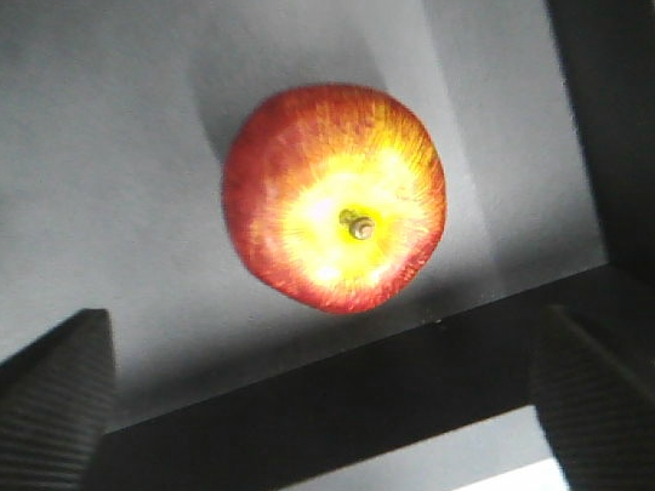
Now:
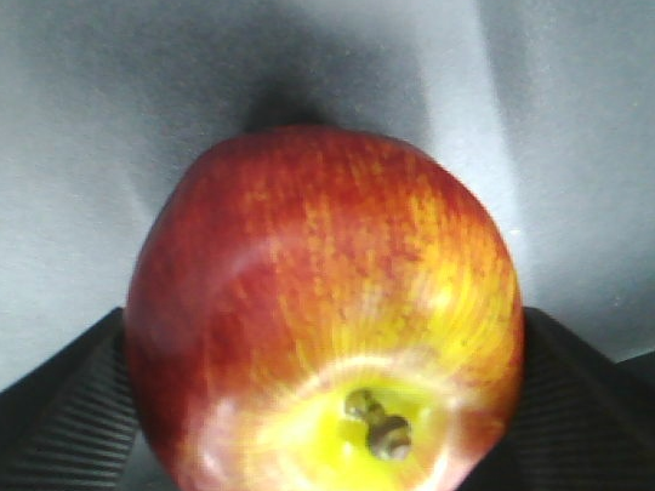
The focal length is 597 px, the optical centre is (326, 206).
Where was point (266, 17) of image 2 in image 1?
[298, 34]
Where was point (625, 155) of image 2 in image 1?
[535, 122]
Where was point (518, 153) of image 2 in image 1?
[463, 121]
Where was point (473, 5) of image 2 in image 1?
[426, 25]
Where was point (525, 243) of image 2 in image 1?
[474, 184]
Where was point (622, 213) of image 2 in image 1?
[539, 164]
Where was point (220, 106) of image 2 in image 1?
[269, 91]
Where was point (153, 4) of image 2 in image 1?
[230, 27]
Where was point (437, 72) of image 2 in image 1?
[406, 67]
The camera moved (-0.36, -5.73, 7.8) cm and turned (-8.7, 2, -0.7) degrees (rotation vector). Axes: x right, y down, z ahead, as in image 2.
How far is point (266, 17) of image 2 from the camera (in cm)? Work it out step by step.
In image 1: (298, 34)
Lens distortion: small
Without the rotation = (298, 34) rotated by (8.7, -2, 0.7) degrees = (278, -71)
Disparity in y = -71 - 17 = -88 px
Pixels from centre = -71 - 206 = -277 px
Depth = (focal length · move down - pixels from centre · move ahead) / disparity = (597 · (-5.73) - (-277) · 7.8) / (-88) = (-3420.81 - (-2160.6)) / (-88) = -1260.21 / (-88) = 14.3 cm
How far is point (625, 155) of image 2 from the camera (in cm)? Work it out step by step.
In image 1: (535, 122)
Lens distortion: small
Without the rotation = (535, 122) rotated by (8.7, -2, 0.7) degrees = (520, 31)
Disparity in y = 31 - 155 = -124 px
Pixels from centre = 31 - 206 = -175 px
Depth = (focal length · move down - pixels from centre · move ahead) / disparity = (597 · (-5.73) - (-175) · 7.8) / (-124) = (-3420.81 - (-1365)) / (-124) = -2055.81 / (-124) = 16.6 cm
